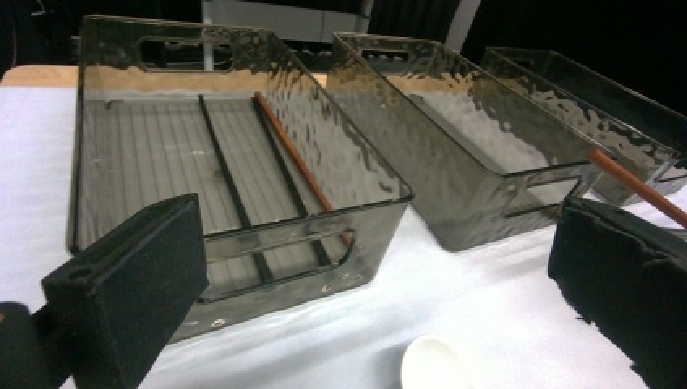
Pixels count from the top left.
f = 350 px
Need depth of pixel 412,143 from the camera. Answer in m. Maybe 0.290 metres.
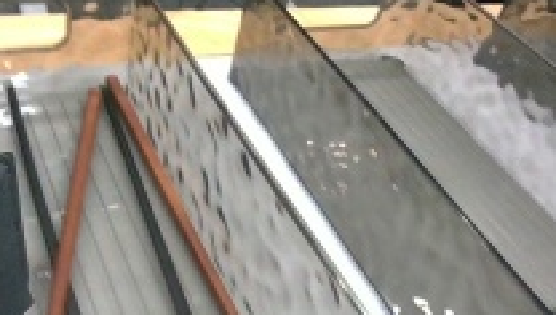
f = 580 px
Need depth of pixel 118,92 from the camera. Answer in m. Maybe 0.336 metres.
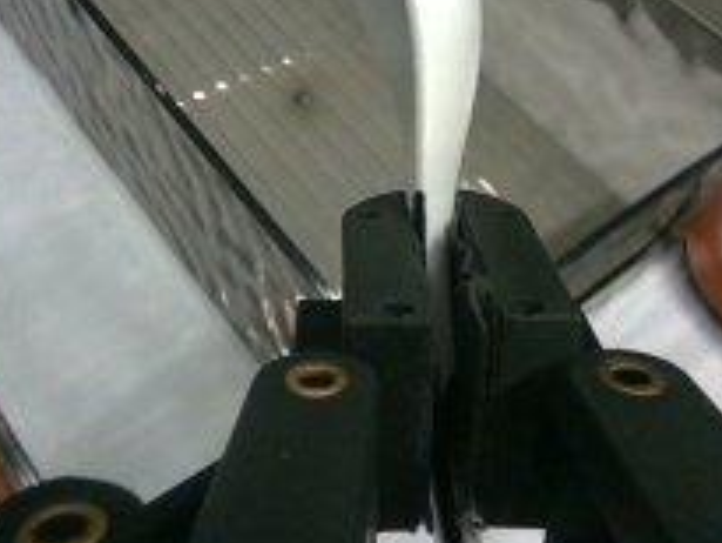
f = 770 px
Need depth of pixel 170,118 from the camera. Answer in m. Maybe 0.183 metres.
